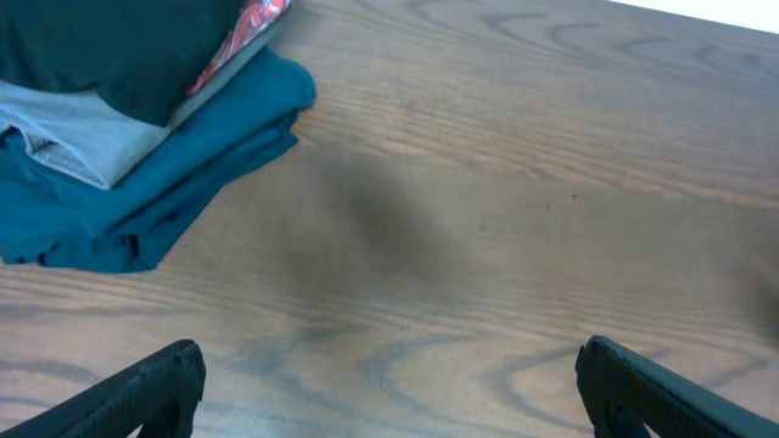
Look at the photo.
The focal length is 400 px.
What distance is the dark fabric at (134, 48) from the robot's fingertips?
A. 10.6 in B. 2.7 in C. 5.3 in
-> A.
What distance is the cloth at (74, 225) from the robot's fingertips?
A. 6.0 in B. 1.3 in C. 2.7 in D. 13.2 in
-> D.
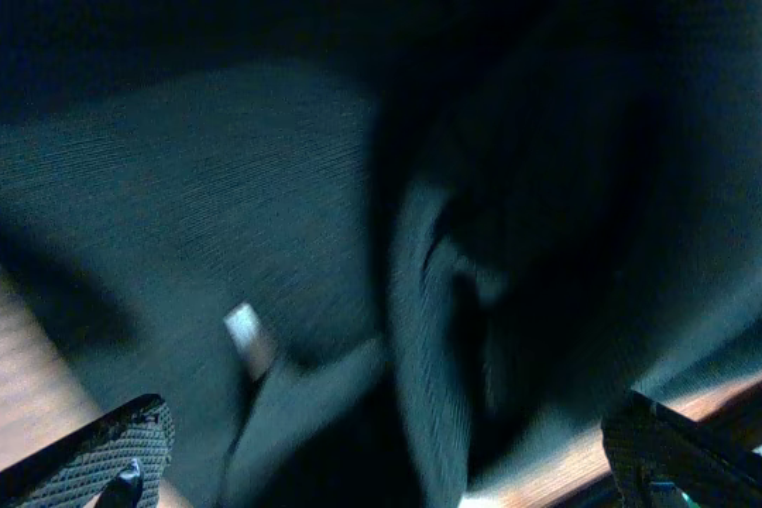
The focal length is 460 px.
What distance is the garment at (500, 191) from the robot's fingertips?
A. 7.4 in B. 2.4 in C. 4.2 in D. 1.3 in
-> B.
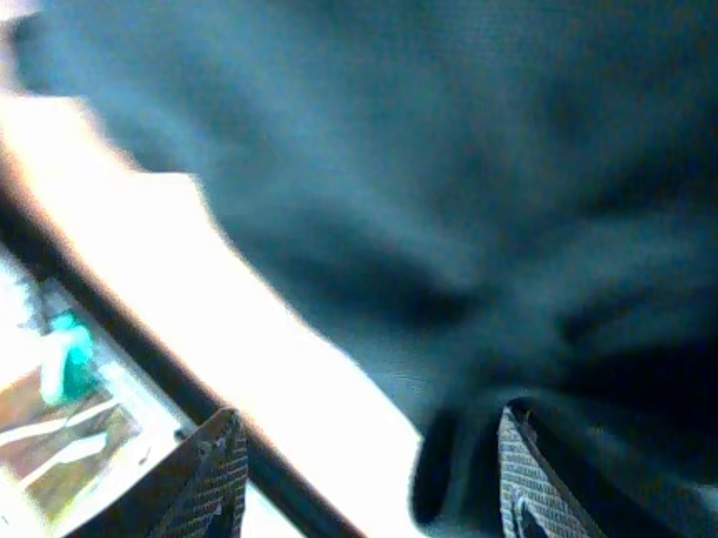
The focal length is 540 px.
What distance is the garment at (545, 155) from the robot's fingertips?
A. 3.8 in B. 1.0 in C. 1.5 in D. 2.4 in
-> D.
